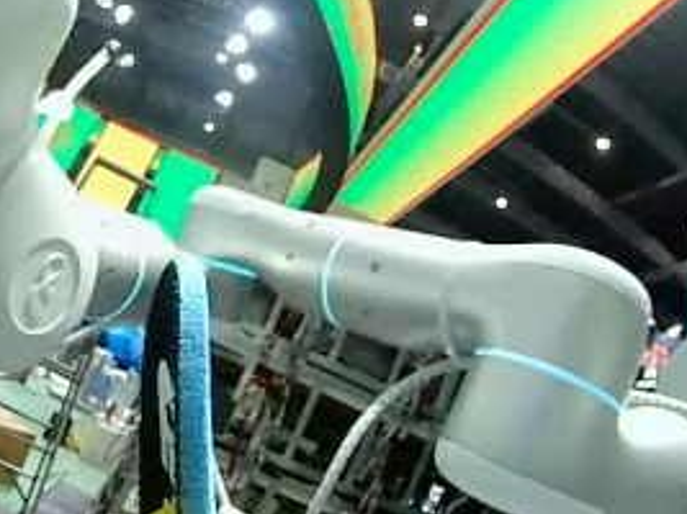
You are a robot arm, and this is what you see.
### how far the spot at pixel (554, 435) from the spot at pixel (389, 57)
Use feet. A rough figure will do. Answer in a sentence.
A straight line from the spot at pixel (554, 435) to the spot at pixel (389, 57) would be 19 feet long.

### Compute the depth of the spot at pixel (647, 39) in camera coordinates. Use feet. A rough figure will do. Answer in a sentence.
The spot at pixel (647, 39) sits 13 feet from the camera.

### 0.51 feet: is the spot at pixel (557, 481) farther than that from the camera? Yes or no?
yes

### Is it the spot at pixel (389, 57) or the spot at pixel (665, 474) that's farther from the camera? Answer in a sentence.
Of the spot at pixel (389, 57) and the spot at pixel (665, 474), the one sitting further away is the spot at pixel (389, 57).

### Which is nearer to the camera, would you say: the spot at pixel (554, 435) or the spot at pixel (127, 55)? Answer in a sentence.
The nearer to the camera, of the spot at pixel (554, 435) and the spot at pixel (127, 55), is the spot at pixel (554, 435).

